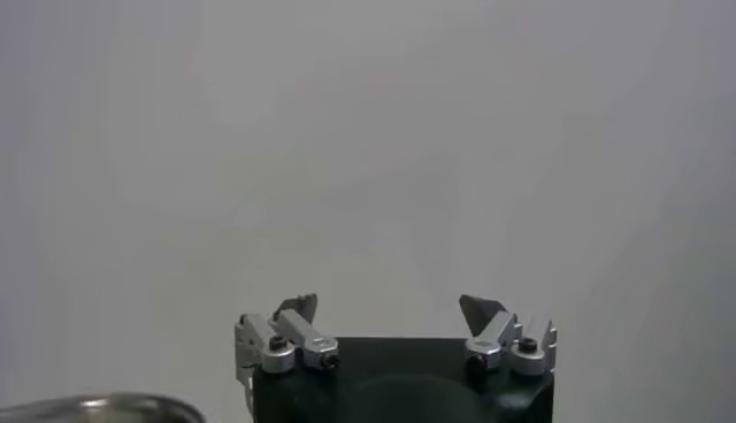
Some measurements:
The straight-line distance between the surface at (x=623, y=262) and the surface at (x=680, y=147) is 17.5 centimetres.
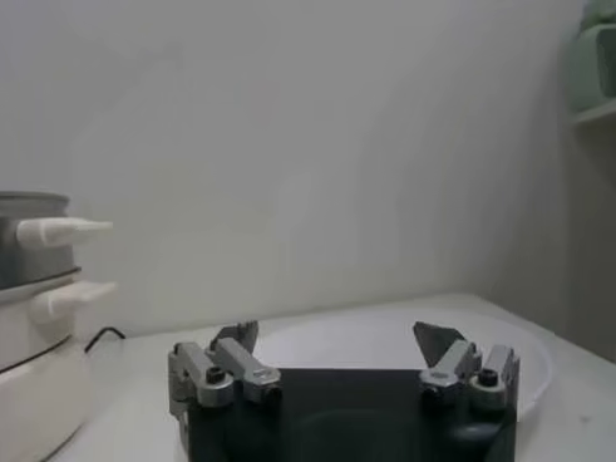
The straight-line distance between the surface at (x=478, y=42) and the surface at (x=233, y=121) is 44.4 centimetres.
